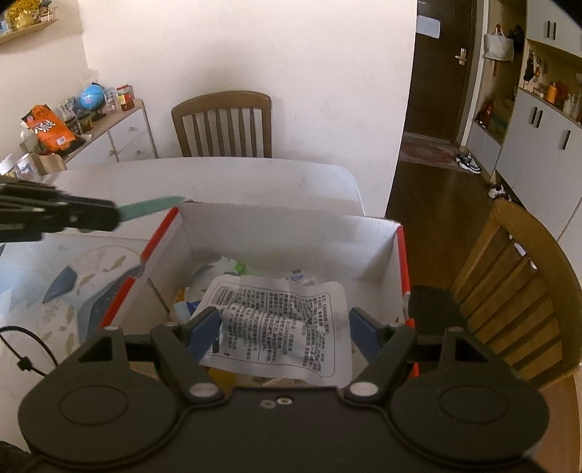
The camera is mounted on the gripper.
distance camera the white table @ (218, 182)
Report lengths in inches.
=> 21.3in
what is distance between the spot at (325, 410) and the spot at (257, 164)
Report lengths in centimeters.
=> 57.9cm
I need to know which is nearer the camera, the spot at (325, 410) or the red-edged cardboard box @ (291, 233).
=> the spot at (325, 410)
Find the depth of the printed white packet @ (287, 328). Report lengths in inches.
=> 5.0in
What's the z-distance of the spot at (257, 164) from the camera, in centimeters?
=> 58.2cm
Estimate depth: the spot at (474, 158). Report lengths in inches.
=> 77.4in
